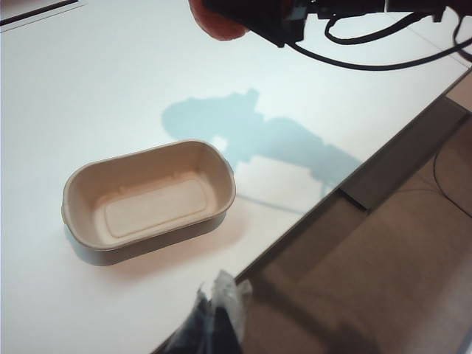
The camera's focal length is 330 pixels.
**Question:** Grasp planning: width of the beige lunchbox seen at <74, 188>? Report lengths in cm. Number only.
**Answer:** 12.1

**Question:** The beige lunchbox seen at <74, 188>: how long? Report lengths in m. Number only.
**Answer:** 0.191

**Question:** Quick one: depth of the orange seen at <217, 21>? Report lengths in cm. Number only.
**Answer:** 32.1

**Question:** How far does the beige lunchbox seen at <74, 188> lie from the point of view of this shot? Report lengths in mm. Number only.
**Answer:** 382

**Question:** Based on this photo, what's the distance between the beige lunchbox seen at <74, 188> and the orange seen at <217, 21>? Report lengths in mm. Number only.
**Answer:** 240

